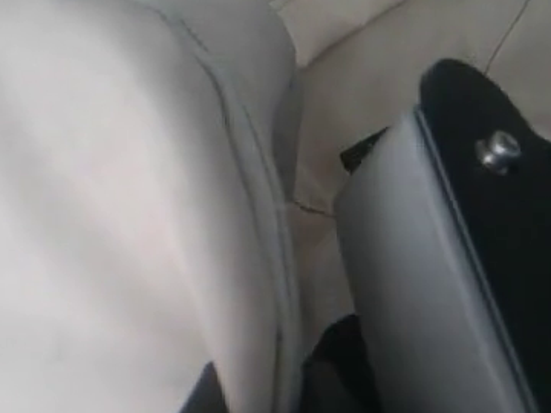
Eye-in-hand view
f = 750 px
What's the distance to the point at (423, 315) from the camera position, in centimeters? 10.8 centimetres
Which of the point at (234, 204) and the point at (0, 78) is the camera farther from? the point at (0, 78)
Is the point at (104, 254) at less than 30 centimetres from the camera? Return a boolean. true
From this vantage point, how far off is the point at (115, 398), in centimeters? 13.8 centimetres
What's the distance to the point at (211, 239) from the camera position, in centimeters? 12.2 centimetres
